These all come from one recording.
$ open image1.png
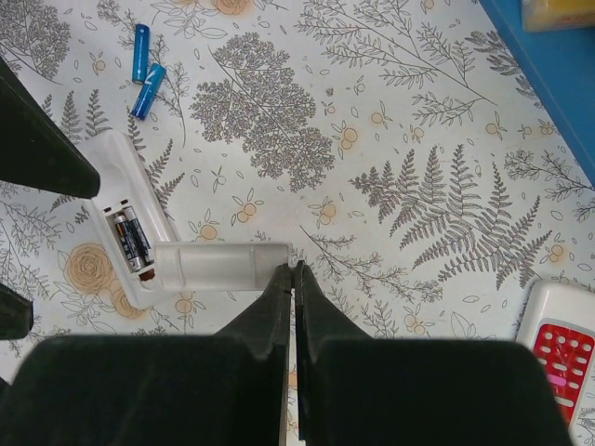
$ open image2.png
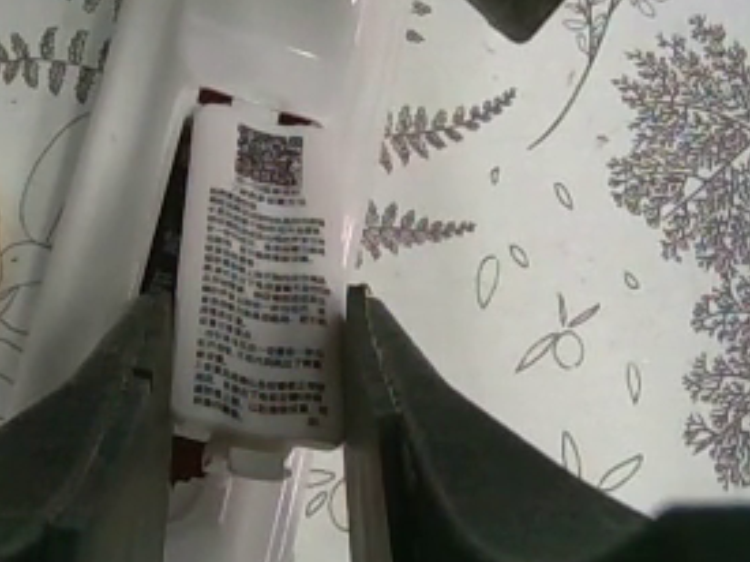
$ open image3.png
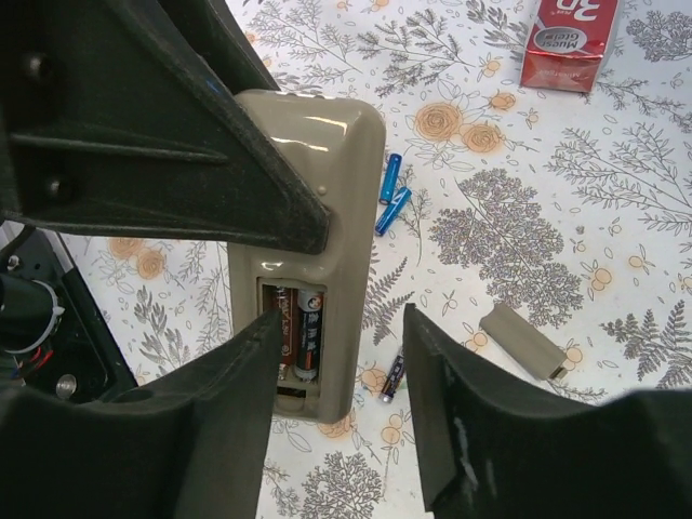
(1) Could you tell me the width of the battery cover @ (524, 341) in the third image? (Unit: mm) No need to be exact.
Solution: 25 mm
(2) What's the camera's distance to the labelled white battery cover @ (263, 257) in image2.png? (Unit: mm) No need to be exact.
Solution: 152 mm
